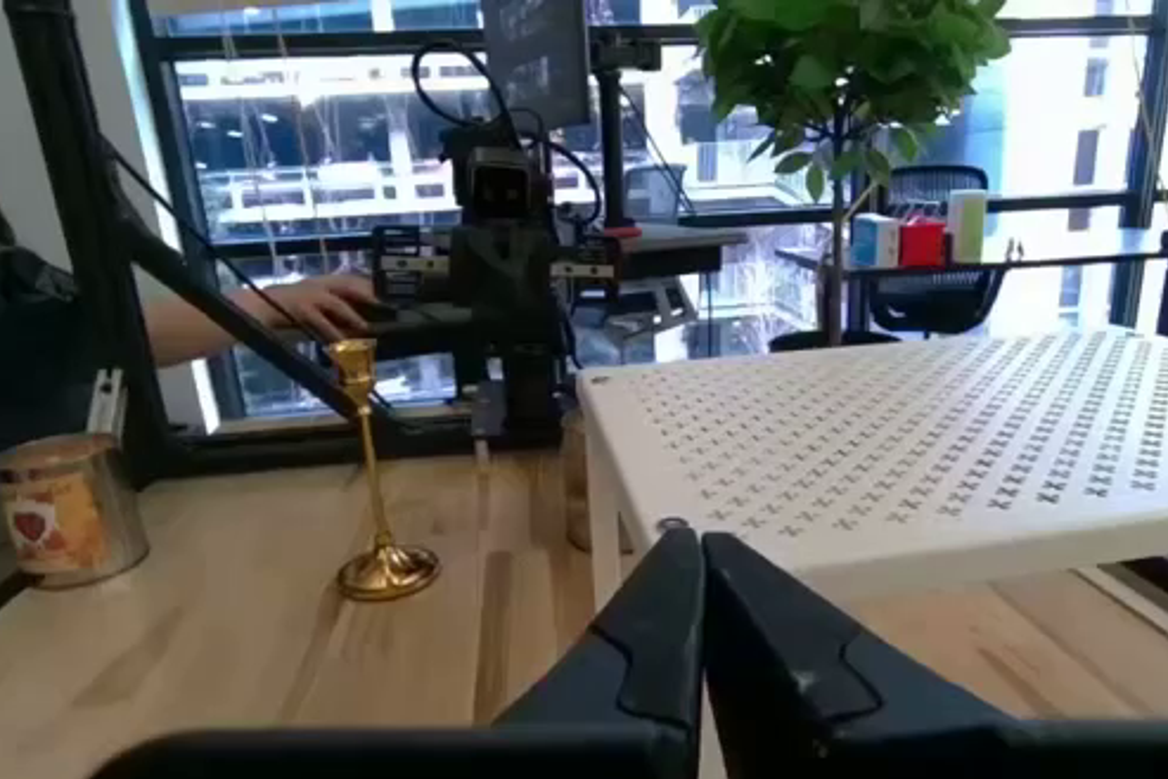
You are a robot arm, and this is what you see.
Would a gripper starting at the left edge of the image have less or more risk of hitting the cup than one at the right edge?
More.

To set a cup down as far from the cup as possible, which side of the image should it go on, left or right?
Right.

